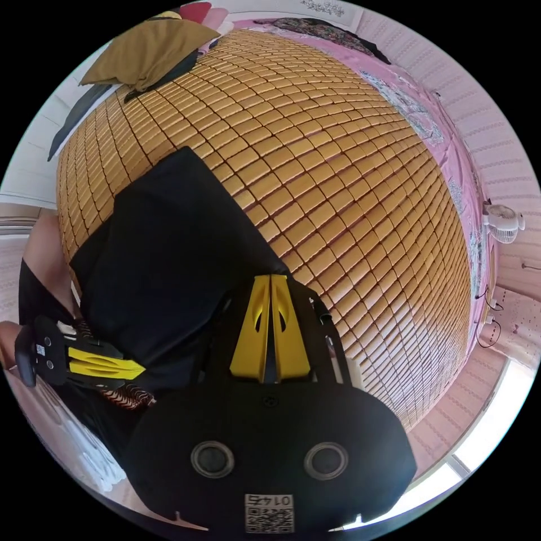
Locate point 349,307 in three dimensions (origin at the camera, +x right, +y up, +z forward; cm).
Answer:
(10.4, -4.2, 19.5)

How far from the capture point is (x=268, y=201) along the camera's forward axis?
17.1 cm

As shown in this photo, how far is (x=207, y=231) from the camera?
6.17 inches

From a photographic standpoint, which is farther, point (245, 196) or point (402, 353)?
point (402, 353)

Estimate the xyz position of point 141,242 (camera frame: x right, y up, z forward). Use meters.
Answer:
(-0.152, 0.039, 0.146)

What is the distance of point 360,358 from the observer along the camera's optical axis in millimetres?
201

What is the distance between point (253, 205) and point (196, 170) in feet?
0.27

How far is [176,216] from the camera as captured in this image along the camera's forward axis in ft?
0.49

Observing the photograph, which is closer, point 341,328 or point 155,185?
point 155,185

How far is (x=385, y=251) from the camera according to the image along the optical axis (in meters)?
0.19

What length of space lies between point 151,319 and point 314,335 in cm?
19.1

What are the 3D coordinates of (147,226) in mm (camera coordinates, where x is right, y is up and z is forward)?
(-144, 58, 145)

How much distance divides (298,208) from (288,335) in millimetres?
152

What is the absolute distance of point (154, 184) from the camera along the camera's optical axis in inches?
5.48

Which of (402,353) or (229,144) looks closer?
(229,144)

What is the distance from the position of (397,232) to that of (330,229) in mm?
121

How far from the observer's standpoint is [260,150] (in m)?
0.16

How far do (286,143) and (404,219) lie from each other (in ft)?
0.70

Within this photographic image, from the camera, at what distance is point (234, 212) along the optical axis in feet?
0.52

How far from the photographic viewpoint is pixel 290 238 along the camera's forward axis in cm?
17.9

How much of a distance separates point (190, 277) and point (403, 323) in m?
0.33
